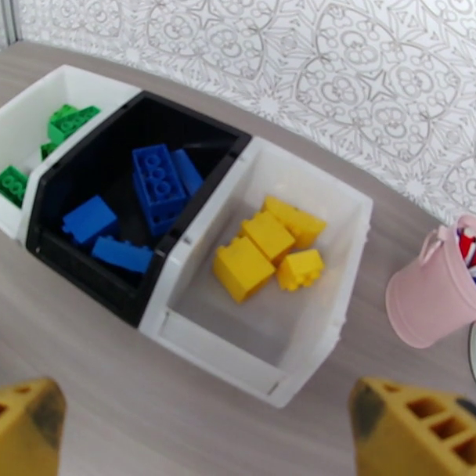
Should the end effector go left or right so it's aligned with the black bin seen at 96,270? Use a full sentence.
With the gripper as reference, the black bin seen at 96,270 sits to the left.
Along the approach axis only, how far from the fingertips to the black bin seen at 96,270? Use a full sentence.
Ignoring sideways offset, the black bin seen at 96,270 is ahead of the fingertips along the gripper's axis by 13.6 centimeters.
